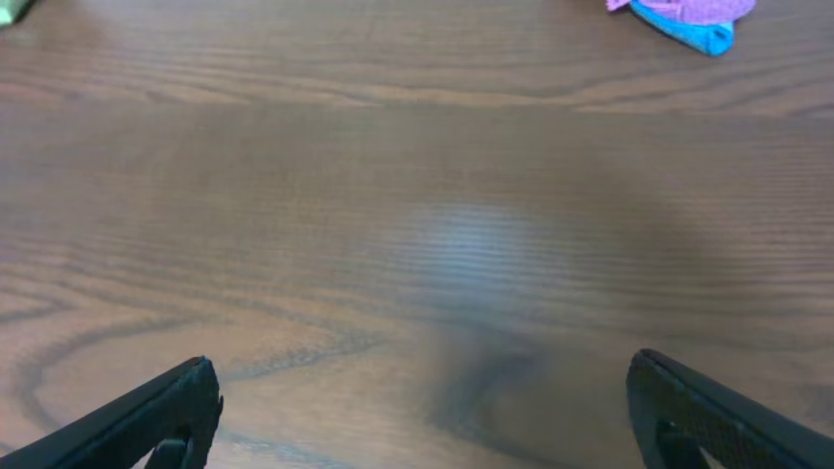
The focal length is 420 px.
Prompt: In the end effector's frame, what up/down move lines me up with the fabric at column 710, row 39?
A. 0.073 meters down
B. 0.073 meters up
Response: B.

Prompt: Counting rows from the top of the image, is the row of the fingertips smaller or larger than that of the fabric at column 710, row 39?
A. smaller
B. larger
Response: B.

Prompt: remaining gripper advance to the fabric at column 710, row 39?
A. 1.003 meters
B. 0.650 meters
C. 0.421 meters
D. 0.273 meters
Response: D.

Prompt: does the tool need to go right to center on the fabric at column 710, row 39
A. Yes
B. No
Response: A.

